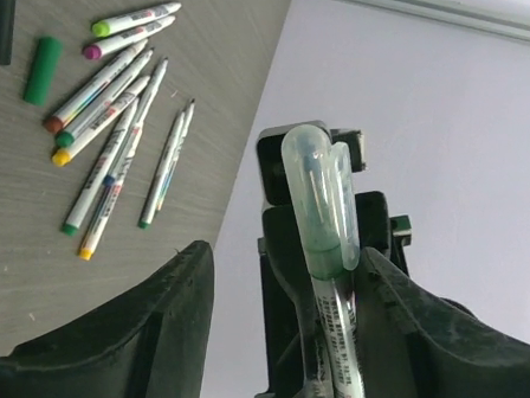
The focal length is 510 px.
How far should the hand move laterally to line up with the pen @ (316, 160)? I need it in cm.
right by 0.9 cm
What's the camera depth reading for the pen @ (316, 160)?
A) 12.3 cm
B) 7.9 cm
A) 12.3 cm
